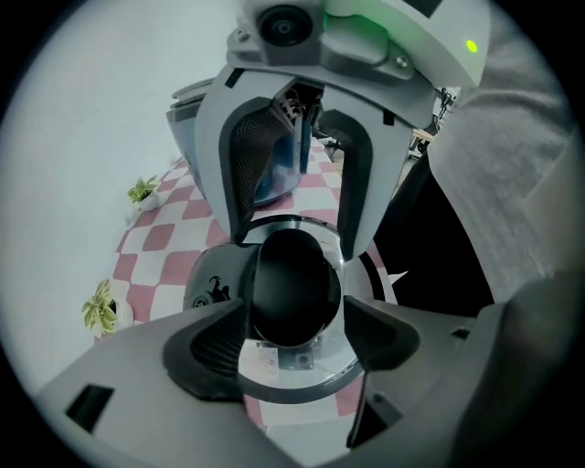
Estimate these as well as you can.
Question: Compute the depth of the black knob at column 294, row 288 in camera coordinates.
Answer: The black knob at column 294, row 288 sits about 83mm away.

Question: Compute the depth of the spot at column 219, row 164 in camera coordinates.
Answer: The spot at column 219, row 164 sits about 81mm away.

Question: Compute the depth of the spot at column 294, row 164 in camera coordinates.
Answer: The spot at column 294, row 164 sits about 223mm away.

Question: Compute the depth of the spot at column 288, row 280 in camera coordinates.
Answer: The spot at column 288, row 280 sits about 86mm away.

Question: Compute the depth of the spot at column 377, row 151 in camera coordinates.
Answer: The spot at column 377, row 151 sits about 66mm away.

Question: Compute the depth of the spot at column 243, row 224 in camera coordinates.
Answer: The spot at column 243, row 224 sits about 103mm away.

